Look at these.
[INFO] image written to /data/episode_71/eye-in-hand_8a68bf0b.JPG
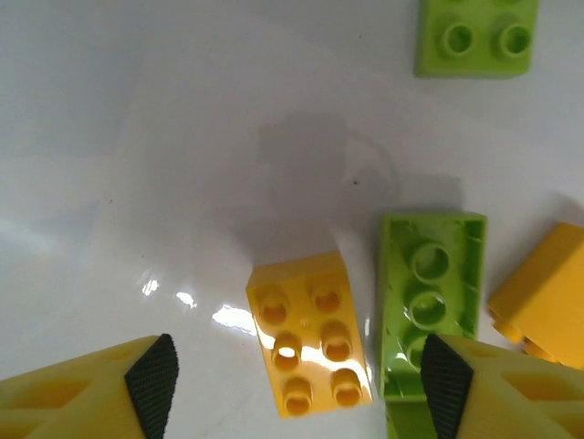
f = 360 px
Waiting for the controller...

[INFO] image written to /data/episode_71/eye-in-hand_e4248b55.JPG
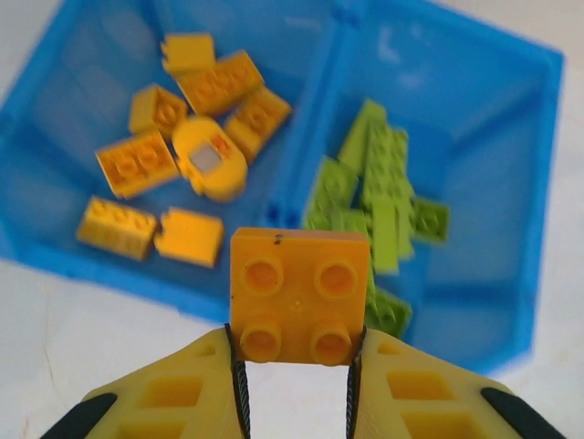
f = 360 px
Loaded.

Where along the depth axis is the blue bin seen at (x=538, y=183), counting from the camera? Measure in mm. 220 mm.
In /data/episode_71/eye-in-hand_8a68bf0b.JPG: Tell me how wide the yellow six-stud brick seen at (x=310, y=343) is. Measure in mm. 31 mm.
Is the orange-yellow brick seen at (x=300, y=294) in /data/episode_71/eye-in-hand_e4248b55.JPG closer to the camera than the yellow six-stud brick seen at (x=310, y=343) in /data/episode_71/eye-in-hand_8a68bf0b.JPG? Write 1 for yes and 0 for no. 1
